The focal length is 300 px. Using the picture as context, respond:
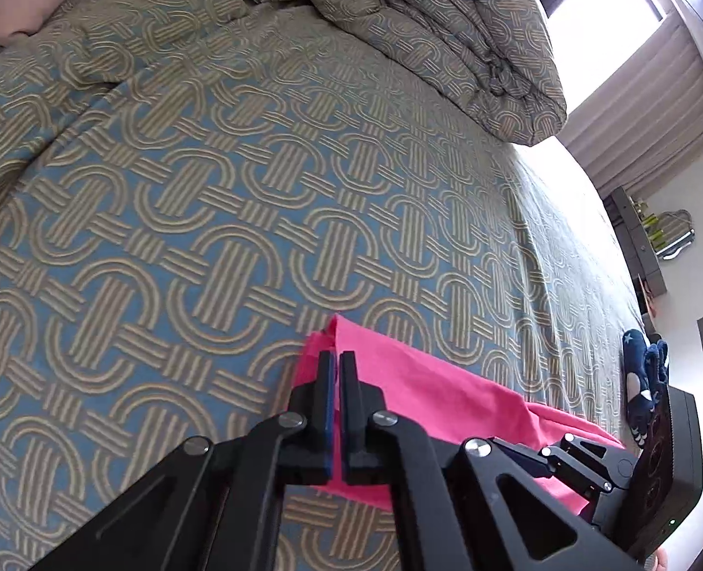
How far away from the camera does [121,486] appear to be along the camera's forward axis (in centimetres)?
9.8

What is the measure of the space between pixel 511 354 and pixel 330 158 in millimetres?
271

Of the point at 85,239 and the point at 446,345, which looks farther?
the point at 446,345

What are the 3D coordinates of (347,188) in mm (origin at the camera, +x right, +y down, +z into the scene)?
(-3, -87, 259)

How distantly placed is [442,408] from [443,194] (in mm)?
239

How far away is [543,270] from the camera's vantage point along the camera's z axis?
15.55 inches

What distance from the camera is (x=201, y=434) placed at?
0.447 ft

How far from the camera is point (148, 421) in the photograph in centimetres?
12.4

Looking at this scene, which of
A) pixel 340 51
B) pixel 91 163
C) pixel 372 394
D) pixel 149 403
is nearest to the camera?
pixel 372 394

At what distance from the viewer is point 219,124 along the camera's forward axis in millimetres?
225

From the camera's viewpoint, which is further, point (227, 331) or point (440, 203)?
point (440, 203)

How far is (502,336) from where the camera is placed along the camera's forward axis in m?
0.282

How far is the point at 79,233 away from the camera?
0.137 metres

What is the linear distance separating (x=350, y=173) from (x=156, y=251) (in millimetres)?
182

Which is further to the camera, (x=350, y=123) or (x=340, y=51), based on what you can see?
(x=340, y=51)

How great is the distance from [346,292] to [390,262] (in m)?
0.052

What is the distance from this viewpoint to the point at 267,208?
0.701ft

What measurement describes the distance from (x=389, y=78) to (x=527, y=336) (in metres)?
0.435

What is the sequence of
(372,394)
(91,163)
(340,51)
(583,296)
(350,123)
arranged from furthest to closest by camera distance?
(583,296)
(340,51)
(350,123)
(91,163)
(372,394)

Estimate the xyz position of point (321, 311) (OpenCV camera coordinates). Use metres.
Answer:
(-0.020, 0.018, 0.202)

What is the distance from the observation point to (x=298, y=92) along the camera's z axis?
28.7 cm

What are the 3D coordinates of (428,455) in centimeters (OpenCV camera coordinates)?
(1.9, 4.1, 6.2)

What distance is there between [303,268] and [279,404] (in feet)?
0.309
